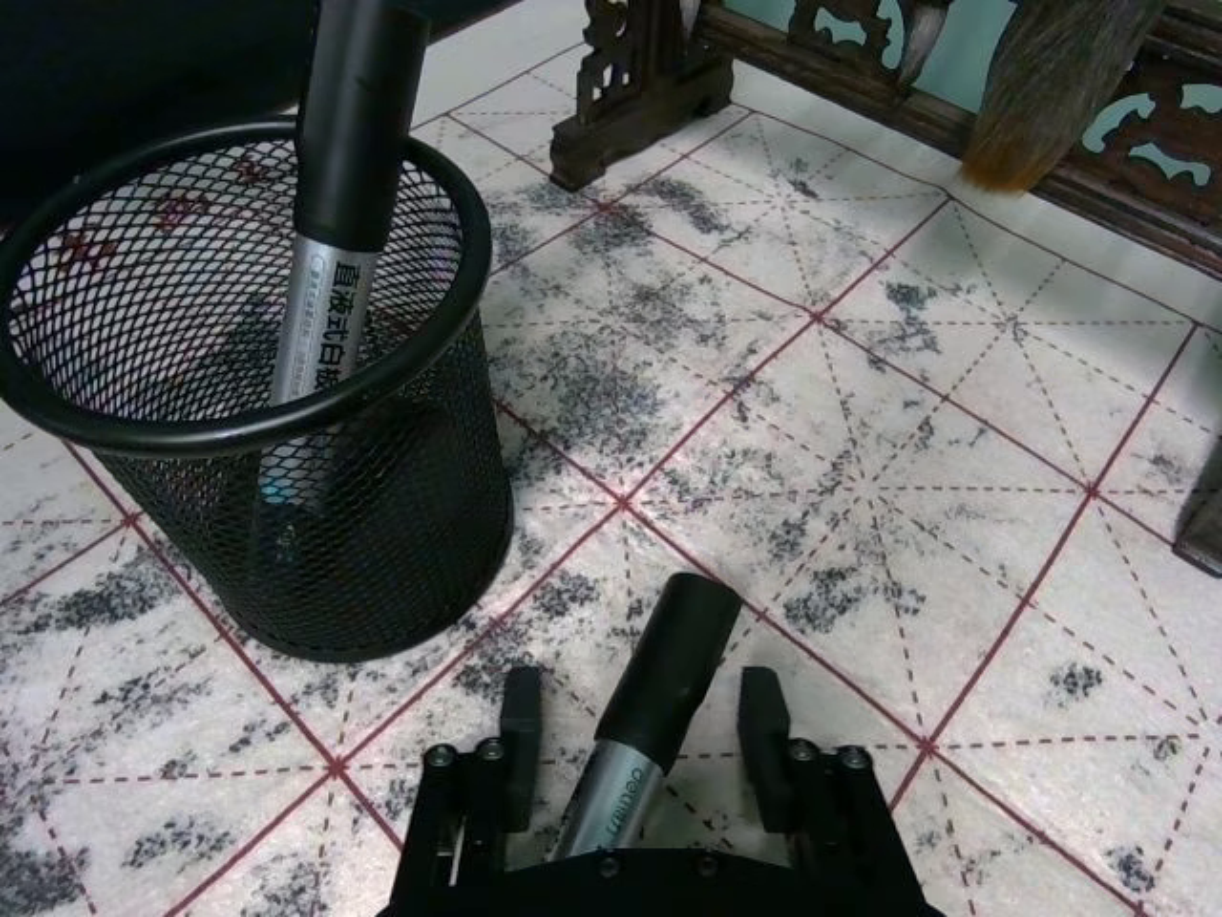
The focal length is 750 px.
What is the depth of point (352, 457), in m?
0.130
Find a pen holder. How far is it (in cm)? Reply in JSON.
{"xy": [333, 564], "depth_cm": 15.3}
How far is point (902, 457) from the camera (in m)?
0.224
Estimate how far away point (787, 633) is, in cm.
19.4
